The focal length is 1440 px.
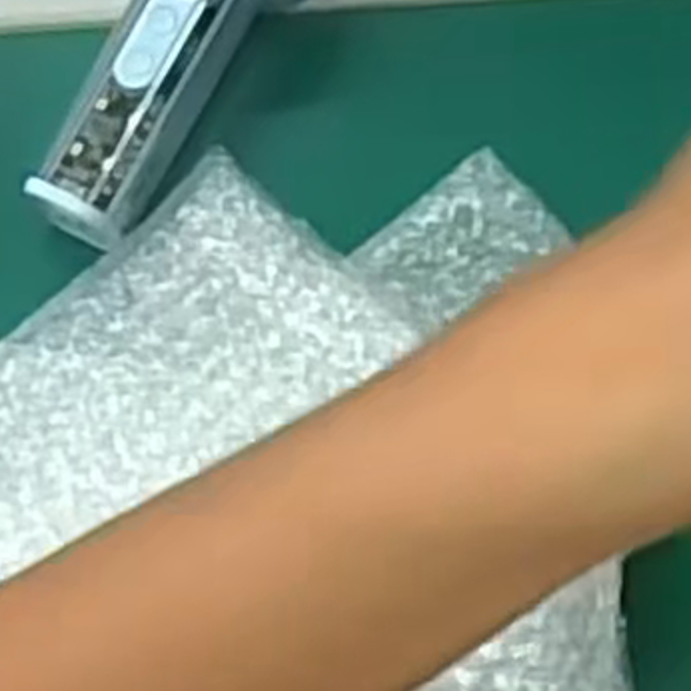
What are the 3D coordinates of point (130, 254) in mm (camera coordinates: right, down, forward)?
(-68, -29, 452)

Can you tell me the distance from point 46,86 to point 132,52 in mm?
68

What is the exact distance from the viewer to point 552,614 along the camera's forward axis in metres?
0.419

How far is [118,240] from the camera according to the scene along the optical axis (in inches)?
17.92

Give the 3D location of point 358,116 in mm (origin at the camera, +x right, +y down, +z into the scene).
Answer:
(5, -81, 510)

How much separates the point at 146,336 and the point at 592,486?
280mm

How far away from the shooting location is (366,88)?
0.508 meters

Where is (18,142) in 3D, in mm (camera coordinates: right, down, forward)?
(-113, -70, 489)

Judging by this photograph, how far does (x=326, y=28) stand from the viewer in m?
0.495

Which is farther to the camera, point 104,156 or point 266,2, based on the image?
point 266,2

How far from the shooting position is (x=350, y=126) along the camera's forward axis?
510mm

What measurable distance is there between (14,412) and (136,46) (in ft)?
0.386

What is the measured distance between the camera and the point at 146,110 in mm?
440

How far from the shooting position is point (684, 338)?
6.58 inches

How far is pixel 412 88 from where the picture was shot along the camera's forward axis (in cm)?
51.4

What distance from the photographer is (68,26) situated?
494 millimetres

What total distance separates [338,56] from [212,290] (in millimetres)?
108
